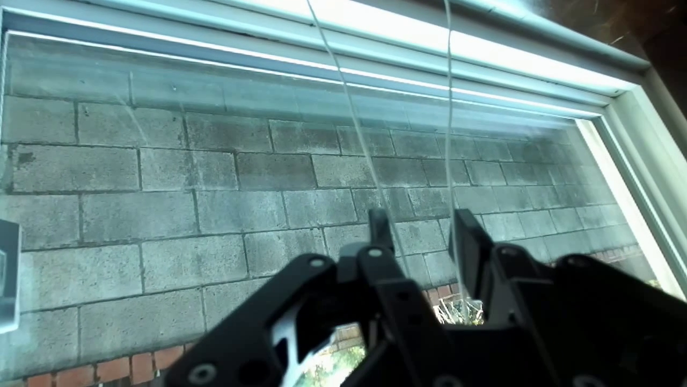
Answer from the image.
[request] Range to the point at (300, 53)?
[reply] Roughly 0.374 meters.
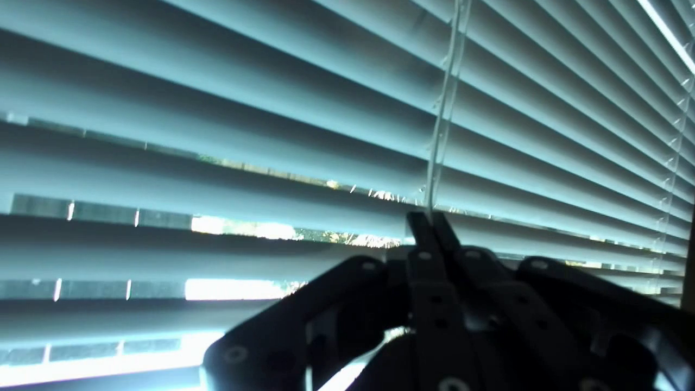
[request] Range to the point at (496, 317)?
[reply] Roughly 0.097 meters.
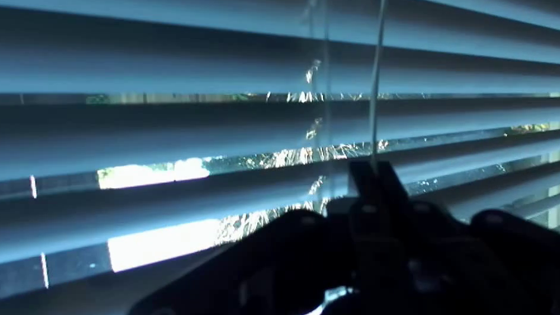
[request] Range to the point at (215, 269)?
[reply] Roughly 0.101 meters.
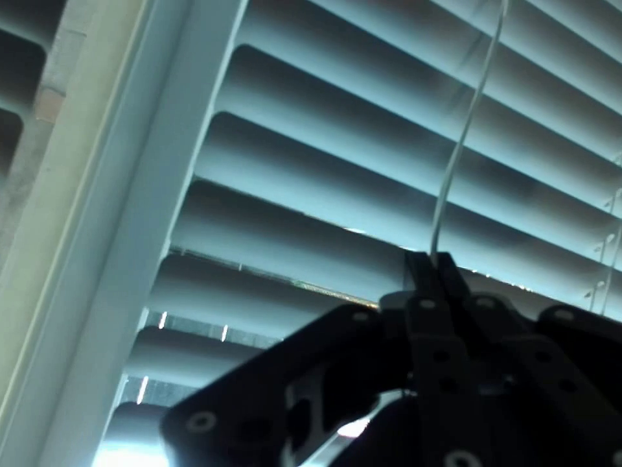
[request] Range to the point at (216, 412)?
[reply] Roughly 0.089 meters.
